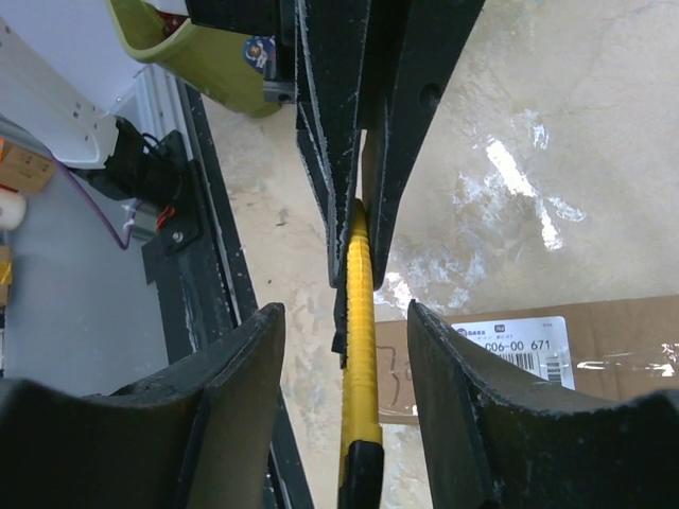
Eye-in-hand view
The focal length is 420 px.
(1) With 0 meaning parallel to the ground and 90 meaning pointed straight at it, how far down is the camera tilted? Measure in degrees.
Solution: 57 deg
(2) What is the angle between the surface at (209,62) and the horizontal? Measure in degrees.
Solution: 78 deg
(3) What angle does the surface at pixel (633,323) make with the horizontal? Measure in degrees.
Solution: 1 deg
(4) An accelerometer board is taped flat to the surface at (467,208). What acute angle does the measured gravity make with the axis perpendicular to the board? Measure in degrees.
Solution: 0 deg
